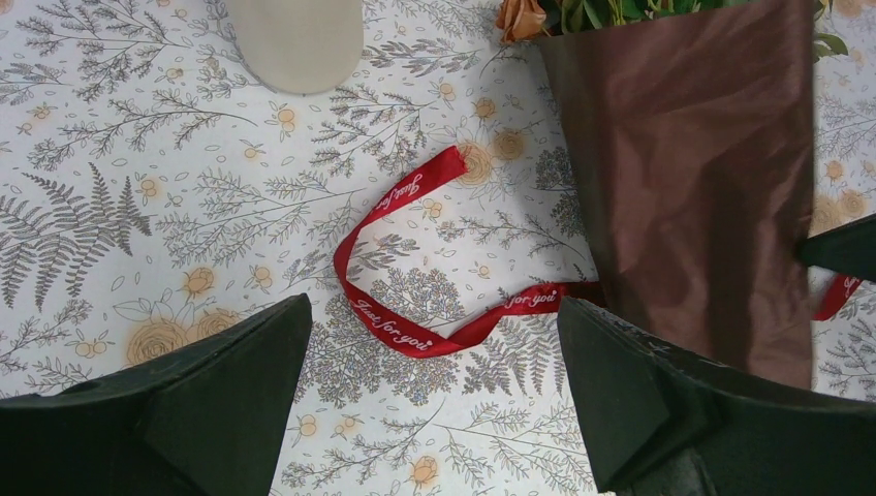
Is the right half of the image free of the paper near x=702, y=186?

No.

Would cropping away the right half of the photo leave the paper near x=702, y=186 in it?

No.

